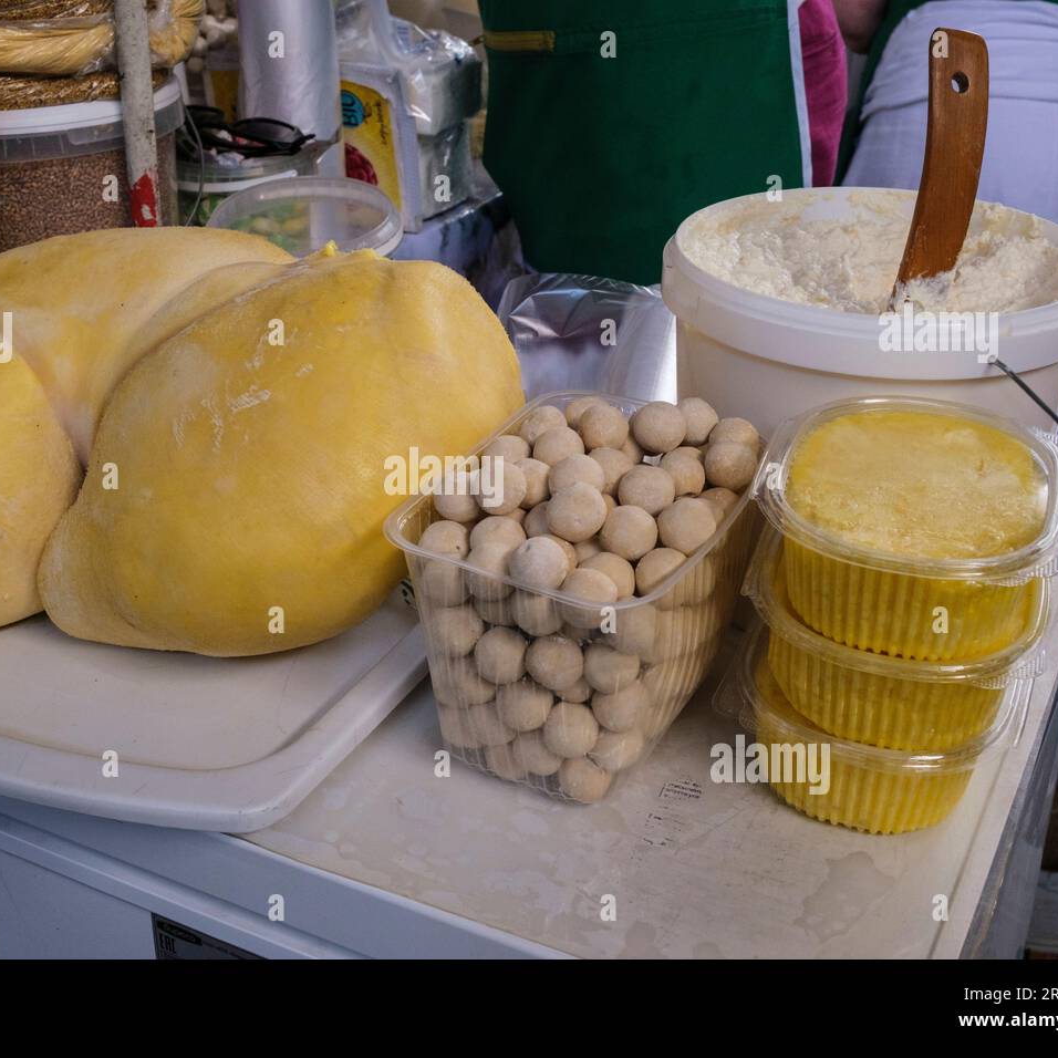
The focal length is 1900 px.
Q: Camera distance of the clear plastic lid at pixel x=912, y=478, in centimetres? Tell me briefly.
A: Looks like 94.5 centimeters.
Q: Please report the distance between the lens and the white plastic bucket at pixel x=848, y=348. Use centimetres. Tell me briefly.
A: 102.5 centimeters from the camera.
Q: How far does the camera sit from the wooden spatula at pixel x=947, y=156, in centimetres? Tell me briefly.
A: About 104.4 centimeters.
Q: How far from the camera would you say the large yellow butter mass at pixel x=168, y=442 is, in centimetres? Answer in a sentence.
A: I'd say 102.0 centimeters.
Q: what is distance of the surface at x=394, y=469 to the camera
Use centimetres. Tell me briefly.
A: Depth: 100.9 centimeters.
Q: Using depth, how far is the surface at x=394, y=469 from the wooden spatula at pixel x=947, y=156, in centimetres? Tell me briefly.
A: roughly 35.1 centimeters
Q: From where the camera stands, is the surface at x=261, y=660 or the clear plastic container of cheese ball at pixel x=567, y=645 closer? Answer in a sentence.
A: The clear plastic container of cheese ball at pixel x=567, y=645 is closest.
